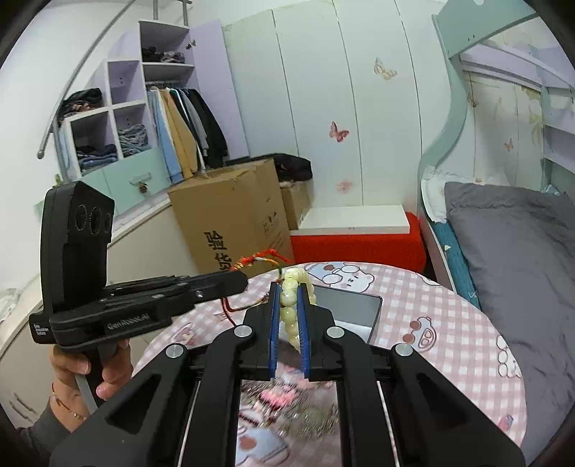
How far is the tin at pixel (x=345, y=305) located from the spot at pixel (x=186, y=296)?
approx 18.2 cm

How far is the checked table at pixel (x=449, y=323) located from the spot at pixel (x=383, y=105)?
approx 123.3 cm

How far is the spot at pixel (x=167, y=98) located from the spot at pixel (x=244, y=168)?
approx 67.0 cm

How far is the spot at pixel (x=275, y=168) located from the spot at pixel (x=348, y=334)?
approx 104.9 cm

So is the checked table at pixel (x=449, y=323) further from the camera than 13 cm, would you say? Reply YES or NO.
YES.

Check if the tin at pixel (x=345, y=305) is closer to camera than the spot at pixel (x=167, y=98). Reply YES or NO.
YES.

